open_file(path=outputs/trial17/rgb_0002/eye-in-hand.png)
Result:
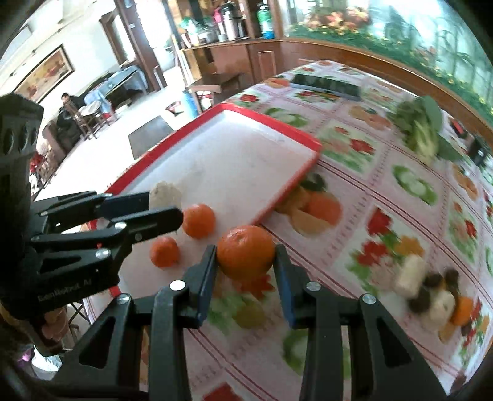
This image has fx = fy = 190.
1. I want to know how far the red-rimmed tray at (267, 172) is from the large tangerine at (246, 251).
Best guess: 14.7 cm.
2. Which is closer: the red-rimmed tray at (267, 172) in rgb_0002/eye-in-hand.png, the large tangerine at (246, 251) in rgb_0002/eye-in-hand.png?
The closer one is the large tangerine.
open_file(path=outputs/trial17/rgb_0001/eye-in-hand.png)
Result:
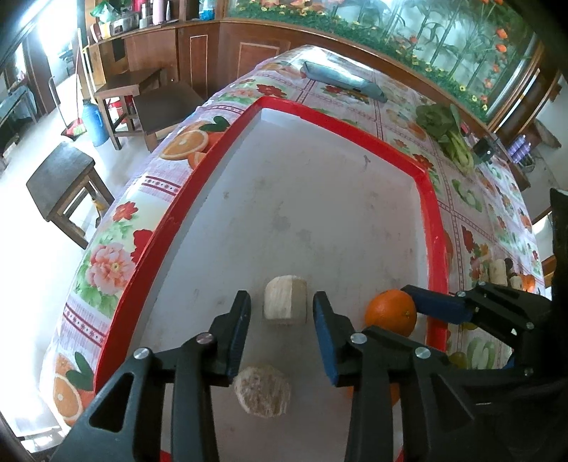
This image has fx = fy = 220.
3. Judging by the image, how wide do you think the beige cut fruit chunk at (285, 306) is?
Roughly 2.3 cm.
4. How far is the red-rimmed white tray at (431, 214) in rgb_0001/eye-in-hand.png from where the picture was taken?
The depth is 17.5 cm.
